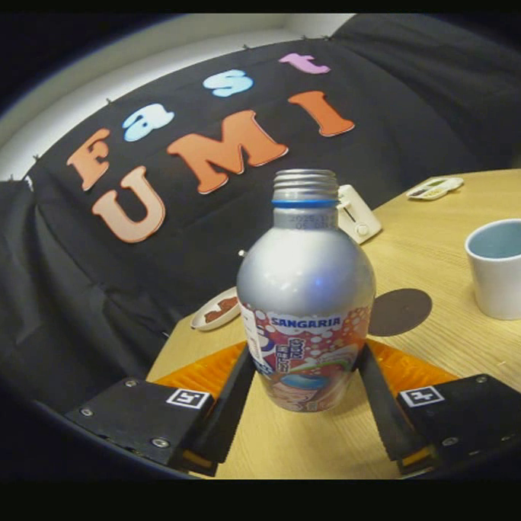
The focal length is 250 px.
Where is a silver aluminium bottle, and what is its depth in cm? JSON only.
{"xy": [305, 277], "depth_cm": 9.3}
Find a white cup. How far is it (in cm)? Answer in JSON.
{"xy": [506, 271], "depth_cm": 12.9}
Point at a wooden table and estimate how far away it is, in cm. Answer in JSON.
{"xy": [490, 353], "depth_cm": 13.9}
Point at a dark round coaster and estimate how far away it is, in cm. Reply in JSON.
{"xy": [400, 311], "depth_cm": 25.7}
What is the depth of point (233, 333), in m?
0.444
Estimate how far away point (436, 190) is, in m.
0.493
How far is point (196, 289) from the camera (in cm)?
80.8
